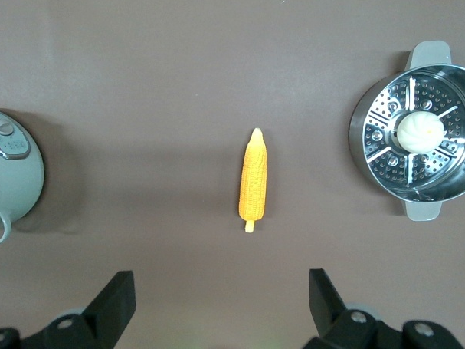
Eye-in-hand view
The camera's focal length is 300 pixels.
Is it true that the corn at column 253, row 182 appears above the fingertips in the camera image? yes
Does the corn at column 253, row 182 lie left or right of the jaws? right
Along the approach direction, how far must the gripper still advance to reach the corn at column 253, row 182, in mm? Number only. 403
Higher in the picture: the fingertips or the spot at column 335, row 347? the fingertips
